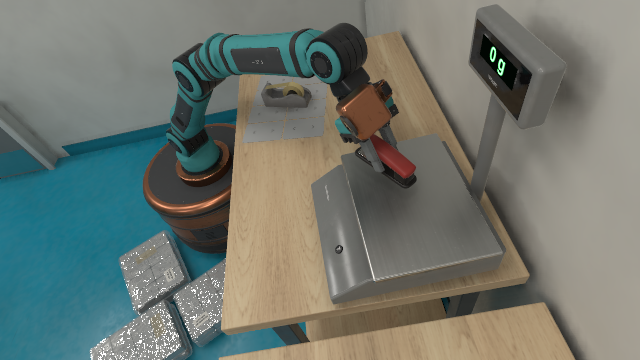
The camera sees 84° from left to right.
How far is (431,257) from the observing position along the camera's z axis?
0.625 m

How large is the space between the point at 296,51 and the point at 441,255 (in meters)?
0.445

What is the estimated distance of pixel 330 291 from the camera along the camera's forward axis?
68.4 centimetres

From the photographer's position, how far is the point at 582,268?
0.536 metres

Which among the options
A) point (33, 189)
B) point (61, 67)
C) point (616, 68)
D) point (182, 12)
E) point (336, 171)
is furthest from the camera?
point (33, 189)

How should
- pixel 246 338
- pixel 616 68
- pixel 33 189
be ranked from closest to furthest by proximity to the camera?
pixel 616 68, pixel 246 338, pixel 33 189

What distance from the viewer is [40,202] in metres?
2.414

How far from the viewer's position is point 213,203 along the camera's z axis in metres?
1.550

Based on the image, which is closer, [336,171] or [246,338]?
[336,171]

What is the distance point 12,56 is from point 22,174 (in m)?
0.980

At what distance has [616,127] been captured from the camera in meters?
0.418

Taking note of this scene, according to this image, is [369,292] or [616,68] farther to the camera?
[369,292]

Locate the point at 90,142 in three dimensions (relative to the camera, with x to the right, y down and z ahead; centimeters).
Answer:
(-169.6, -27.7, 261.6)

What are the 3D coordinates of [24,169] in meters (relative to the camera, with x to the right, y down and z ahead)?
(-2.184, -0.078, 2.615)

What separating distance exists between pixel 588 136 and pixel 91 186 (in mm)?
2746

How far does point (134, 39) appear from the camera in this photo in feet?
6.877

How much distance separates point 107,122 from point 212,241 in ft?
4.737

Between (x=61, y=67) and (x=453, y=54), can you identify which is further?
(x=61, y=67)

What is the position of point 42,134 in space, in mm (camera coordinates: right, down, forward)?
(-1983, -325, 2529)

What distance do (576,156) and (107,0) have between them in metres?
2.284

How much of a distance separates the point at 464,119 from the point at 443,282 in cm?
42.0

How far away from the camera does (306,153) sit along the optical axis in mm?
999

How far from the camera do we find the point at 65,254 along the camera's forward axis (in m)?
2.078
